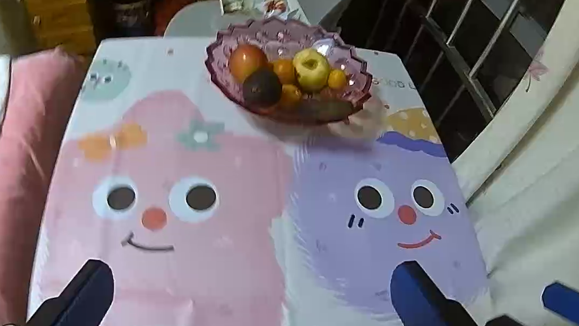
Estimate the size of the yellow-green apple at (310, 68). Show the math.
Actual size ≈ 7.4 cm
Endpoints: (302, 50), (321, 89)
Size in the image = √((321 − 302)² + (89 − 50)²) = 43 px
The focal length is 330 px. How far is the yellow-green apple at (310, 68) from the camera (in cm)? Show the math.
Distance = focal length × actual size / size in the image = 330 × 7.4 / 43 = 56.8 cm
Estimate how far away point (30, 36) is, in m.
1.308
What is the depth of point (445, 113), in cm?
68.6
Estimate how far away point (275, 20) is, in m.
0.583
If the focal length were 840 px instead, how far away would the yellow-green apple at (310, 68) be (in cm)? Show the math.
Distance = focal length × actual size / size in the image = 840 × 7.4 / 43 = 144.6 cm
